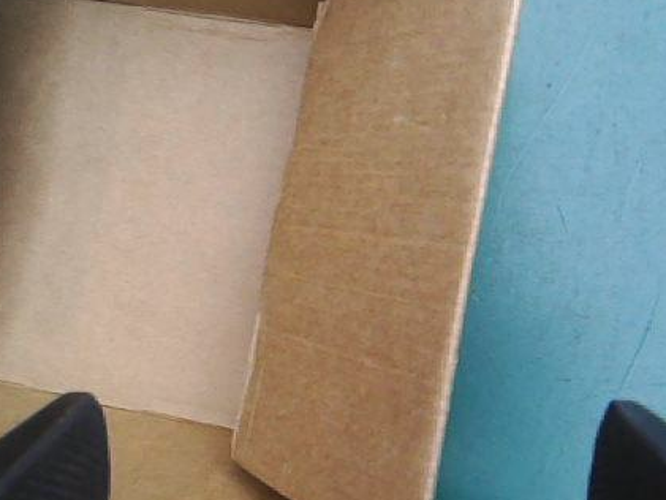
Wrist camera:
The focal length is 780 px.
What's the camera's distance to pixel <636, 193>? approx. 312 mm
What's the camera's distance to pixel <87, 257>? approx. 345 mm
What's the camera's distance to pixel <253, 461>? approx. 279 mm
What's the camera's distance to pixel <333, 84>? approx. 278 mm
